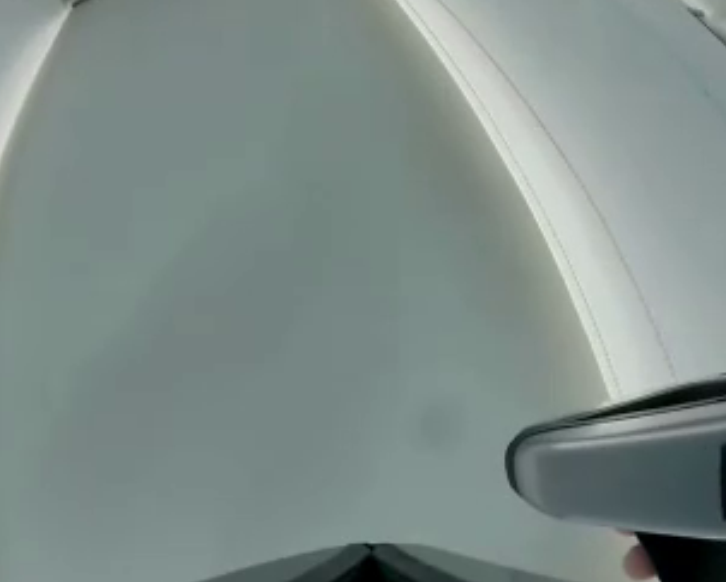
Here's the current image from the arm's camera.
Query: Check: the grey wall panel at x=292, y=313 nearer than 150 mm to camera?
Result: No
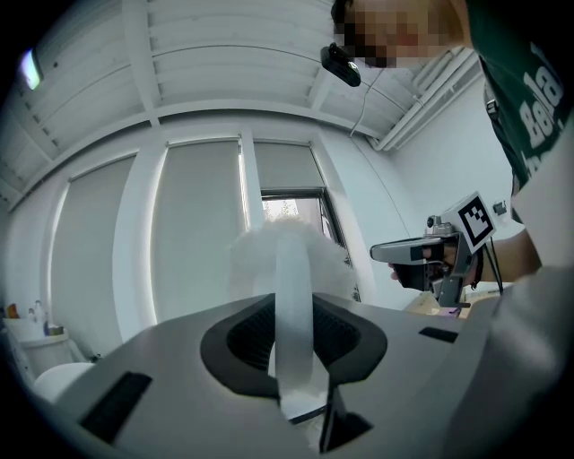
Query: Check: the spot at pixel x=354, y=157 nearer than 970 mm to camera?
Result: No
